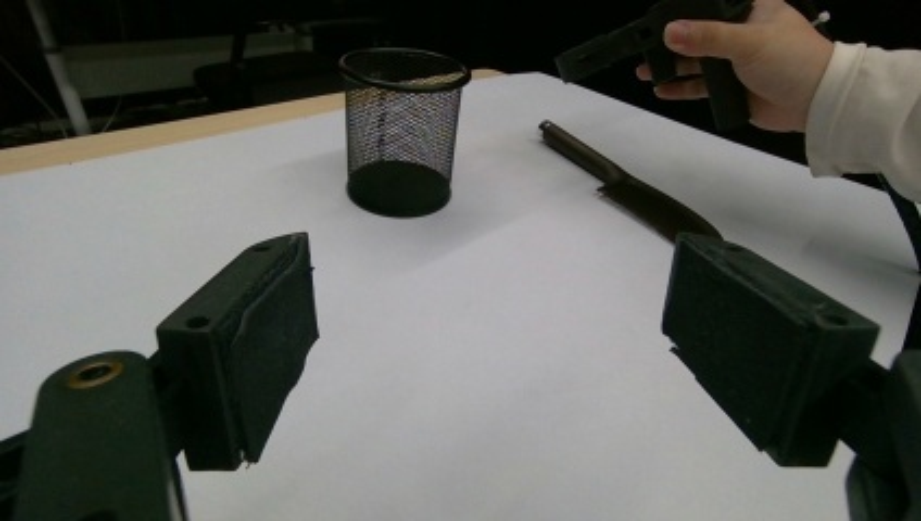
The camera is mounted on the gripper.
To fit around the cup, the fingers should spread 3.0 in.
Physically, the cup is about 4.9 in in length.
